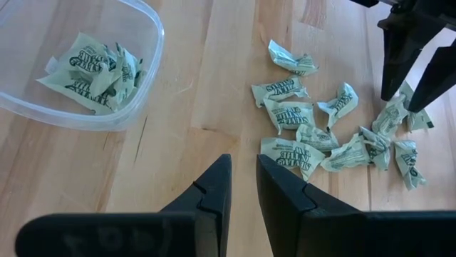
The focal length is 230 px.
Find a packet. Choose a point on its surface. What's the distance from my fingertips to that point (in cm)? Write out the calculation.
Where the fingertips would meet: pixel (249, 168), depth ≈ 10.9 cm
Packet: pixel (292, 153), depth ≈ 19.1 cm
Ahead = object depth − fingertip depth = 19.1 − 10.9 = 8.2 cm
Right of the fingertips ≈ 4.3 cm
Down from the fingertips ≈ 0.2 cm
Straight-line distance = √(ahead² + right² + down²) = √(8.2² + 4.3² + 0.2²) = 9.3 cm
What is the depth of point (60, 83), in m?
0.16
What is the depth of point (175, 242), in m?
0.04
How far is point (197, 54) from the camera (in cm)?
20.9
